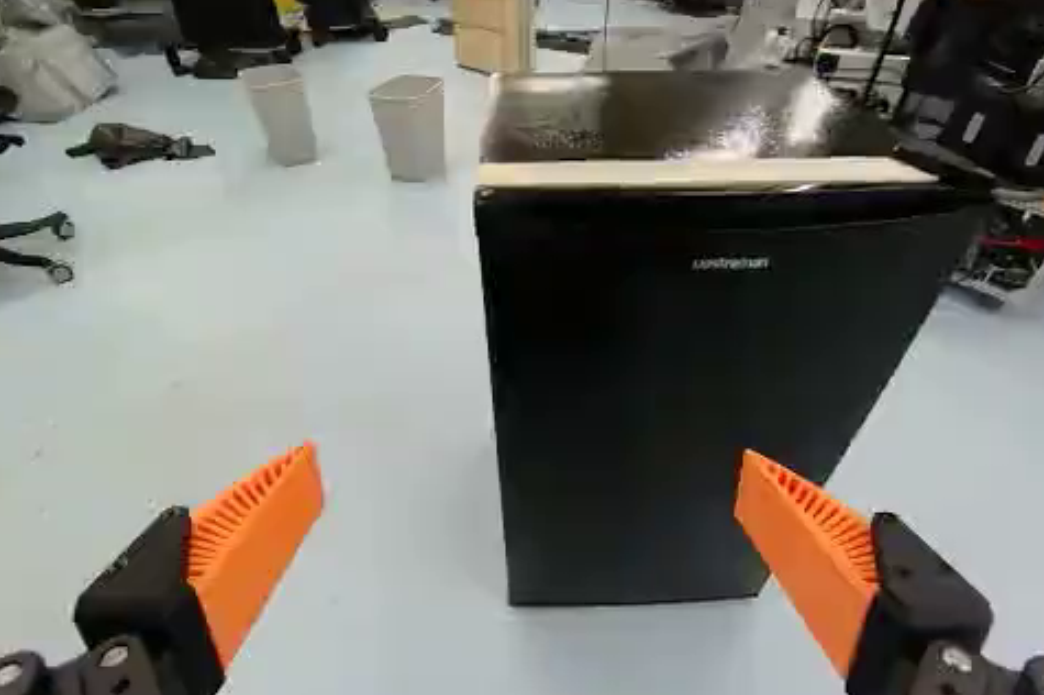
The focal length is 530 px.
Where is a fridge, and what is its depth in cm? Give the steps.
Position in the image: (691, 392)
Opposite edges: (487, 344), (922, 326)
Apparent span = sqrt((922 - 487)^2 + (344 - 326)^2) = 435 px
Physical span: about 46.2 cm
Depth = focal length * physical span / apparent span = 530 * 46.2 / 435 = 56.3 cm
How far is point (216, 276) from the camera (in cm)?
180.7
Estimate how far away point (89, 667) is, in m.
0.099
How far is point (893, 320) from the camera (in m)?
0.547
